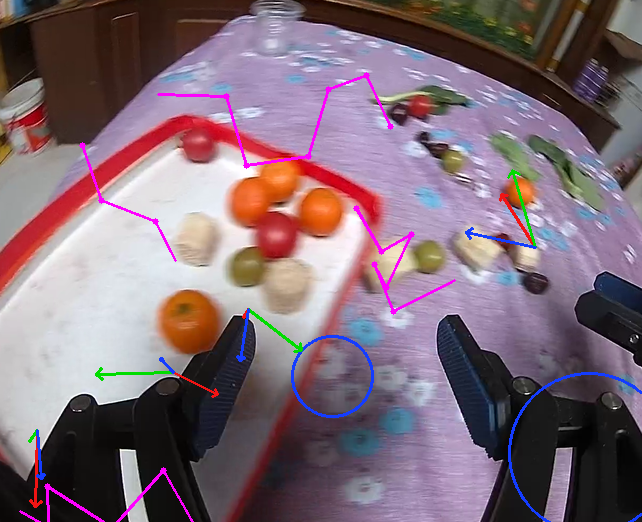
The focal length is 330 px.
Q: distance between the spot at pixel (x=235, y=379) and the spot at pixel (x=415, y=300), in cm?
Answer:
16.3
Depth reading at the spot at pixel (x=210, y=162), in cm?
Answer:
26.6
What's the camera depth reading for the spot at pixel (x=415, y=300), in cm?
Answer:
22.9
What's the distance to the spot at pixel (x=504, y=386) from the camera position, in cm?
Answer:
7.1
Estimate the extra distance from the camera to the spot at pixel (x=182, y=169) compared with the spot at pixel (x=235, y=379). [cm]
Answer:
15.7
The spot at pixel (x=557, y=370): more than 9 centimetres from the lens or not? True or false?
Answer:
True
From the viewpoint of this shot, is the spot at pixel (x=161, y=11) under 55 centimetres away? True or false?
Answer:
False
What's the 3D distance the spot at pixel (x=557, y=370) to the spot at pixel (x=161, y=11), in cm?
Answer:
156.9
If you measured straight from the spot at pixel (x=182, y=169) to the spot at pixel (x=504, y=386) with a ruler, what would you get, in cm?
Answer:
27.0
